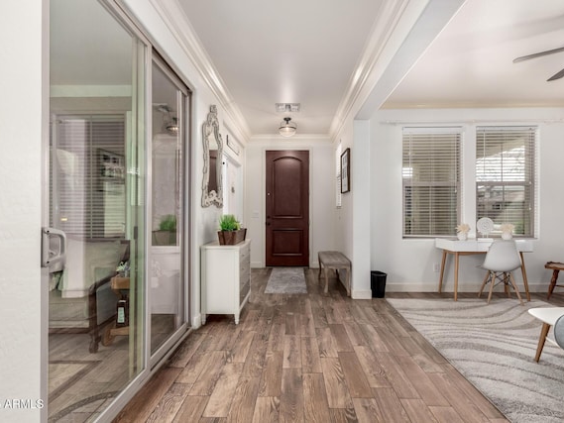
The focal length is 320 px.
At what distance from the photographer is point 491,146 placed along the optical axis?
4480 millimetres

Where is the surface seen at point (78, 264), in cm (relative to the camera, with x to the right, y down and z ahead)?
(-93, 24, 150)

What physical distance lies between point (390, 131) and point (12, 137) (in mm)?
4395

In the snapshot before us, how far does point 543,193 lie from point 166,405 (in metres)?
5.18

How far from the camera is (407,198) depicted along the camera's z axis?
4.57 meters

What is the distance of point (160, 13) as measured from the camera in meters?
2.24

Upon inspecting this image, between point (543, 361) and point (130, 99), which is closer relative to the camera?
point (130, 99)

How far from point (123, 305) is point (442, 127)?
4.49 m

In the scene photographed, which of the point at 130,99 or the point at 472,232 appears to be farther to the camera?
the point at 472,232

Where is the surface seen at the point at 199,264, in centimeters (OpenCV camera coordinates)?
(-80, 53, 318)

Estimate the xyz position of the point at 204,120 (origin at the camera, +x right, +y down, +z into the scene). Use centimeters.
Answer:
(-80, -94, 336)

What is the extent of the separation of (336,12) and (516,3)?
1328mm

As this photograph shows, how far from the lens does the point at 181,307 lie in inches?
115

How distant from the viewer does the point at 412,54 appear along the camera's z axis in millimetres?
2396

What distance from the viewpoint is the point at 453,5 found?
1.81 m

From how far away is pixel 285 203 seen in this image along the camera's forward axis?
20.9 ft

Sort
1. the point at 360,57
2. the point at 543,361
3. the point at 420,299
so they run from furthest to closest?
1. the point at 420,299
2. the point at 360,57
3. the point at 543,361

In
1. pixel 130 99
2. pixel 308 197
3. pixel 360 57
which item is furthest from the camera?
pixel 308 197

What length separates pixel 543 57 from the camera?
3205 mm

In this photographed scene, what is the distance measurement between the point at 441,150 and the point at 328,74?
2119 millimetres

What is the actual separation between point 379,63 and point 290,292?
3.01m

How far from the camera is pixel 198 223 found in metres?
3.12

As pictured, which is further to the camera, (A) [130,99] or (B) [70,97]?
(A) [130,99]
